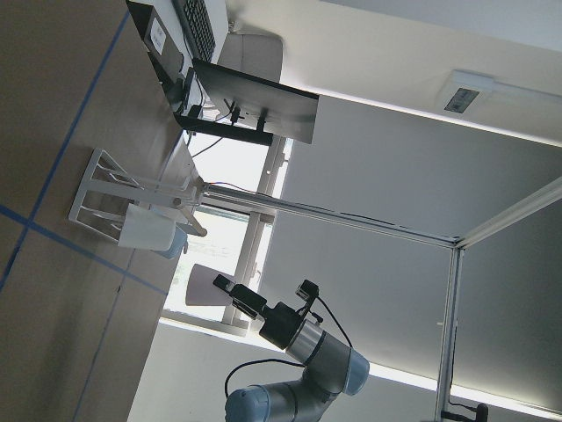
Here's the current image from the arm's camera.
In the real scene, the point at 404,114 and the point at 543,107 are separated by 33.9 in, point to point.
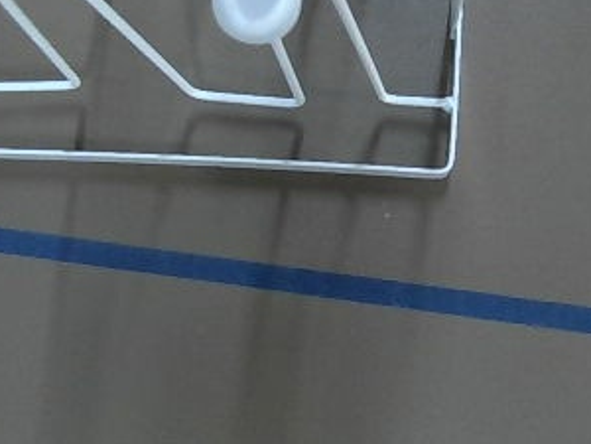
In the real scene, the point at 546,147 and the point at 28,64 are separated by 8.1 in, point to point.
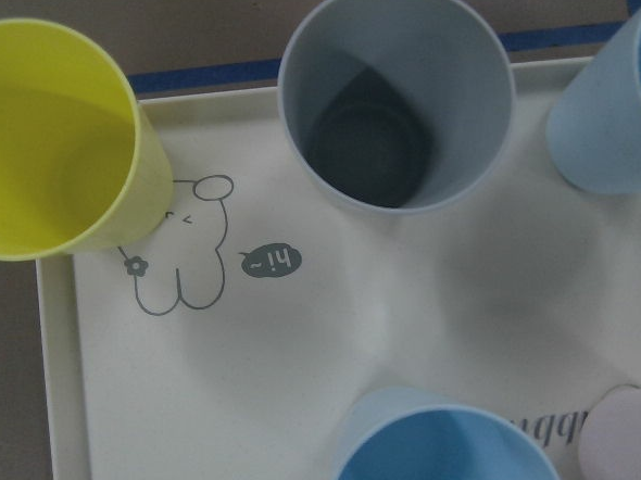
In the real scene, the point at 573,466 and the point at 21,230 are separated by 10.3 in, point to point.
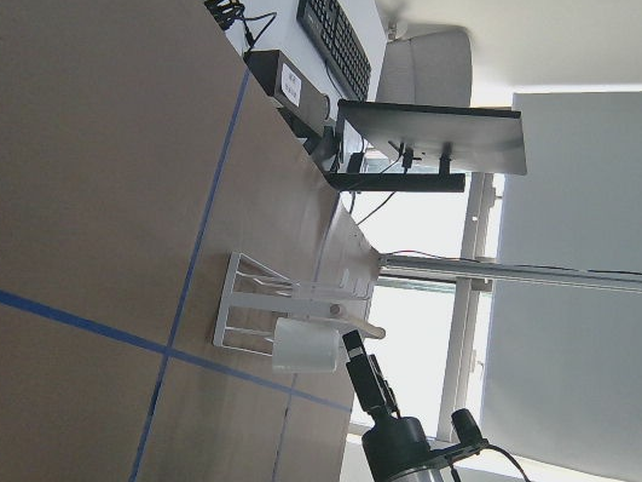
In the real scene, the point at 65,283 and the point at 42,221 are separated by 2.5 in, point to point.
